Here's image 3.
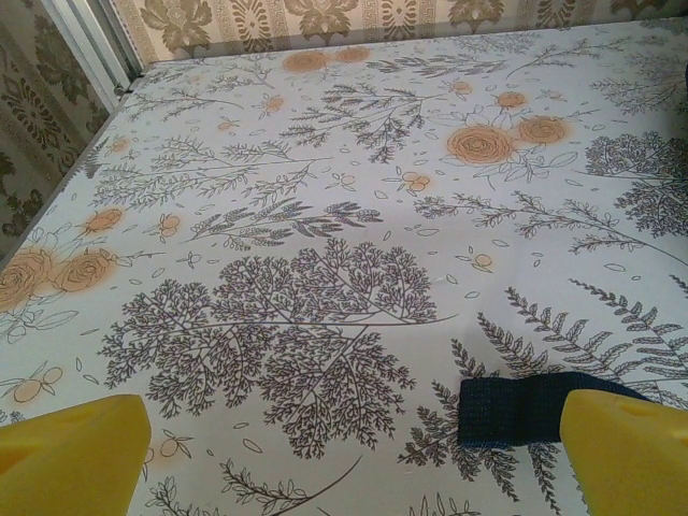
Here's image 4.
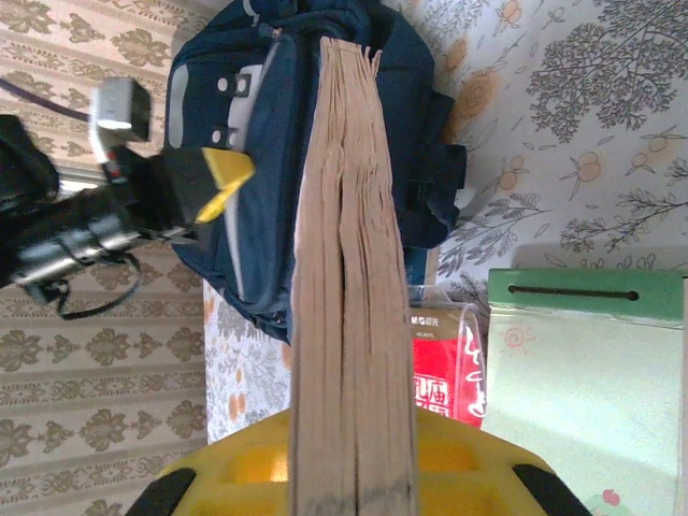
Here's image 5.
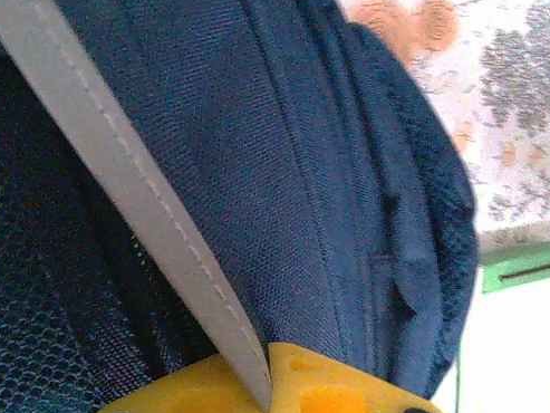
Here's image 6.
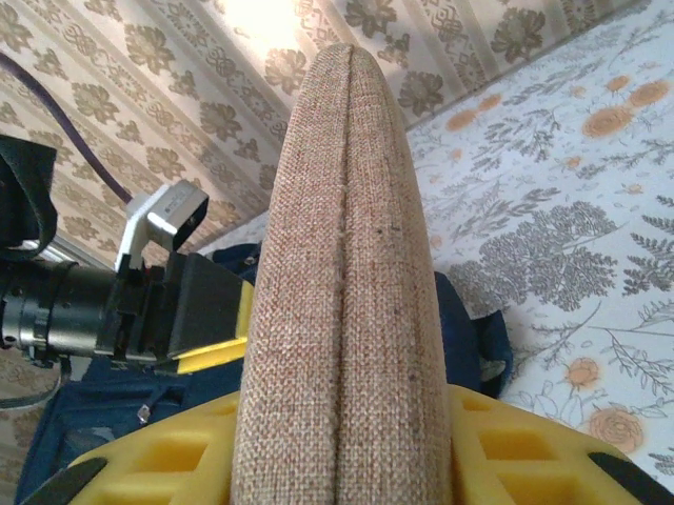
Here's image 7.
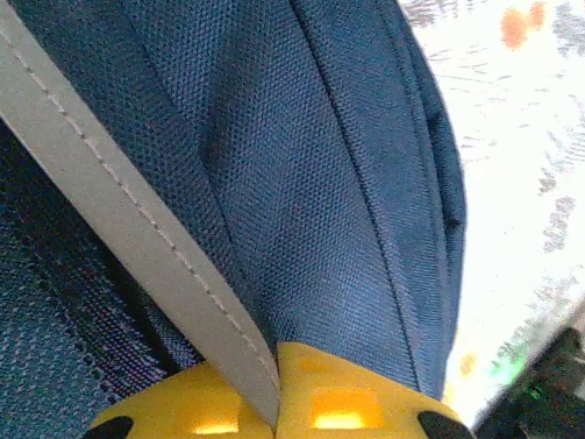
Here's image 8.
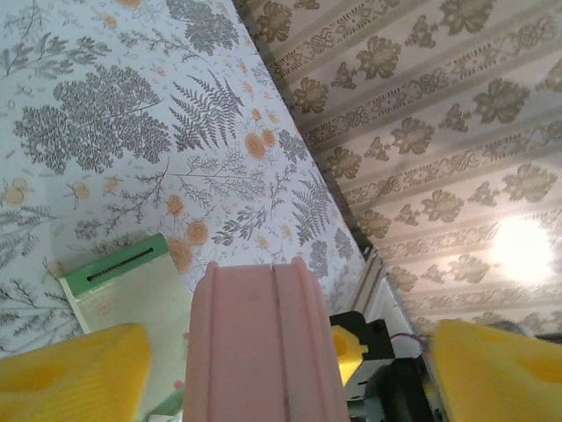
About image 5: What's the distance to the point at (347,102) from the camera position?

6.0 in.

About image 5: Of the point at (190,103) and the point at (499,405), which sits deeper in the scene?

The point at (499,405).

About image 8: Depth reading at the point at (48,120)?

11.3 in.

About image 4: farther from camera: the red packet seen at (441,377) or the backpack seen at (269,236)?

The backpack.

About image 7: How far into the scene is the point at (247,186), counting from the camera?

4.0 in.

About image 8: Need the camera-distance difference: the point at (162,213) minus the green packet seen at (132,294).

2.5 in.

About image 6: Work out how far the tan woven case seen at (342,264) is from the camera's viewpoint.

2.7 in.

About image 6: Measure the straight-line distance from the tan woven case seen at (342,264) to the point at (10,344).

10.2 in.

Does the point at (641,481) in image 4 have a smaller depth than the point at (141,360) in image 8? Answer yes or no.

No.

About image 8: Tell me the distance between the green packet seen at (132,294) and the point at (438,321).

26.4 in.

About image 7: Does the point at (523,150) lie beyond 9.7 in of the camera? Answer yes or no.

Yes.

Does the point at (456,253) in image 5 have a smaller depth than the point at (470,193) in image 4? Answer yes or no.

Yes.

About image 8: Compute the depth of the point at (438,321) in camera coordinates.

29.1 in.

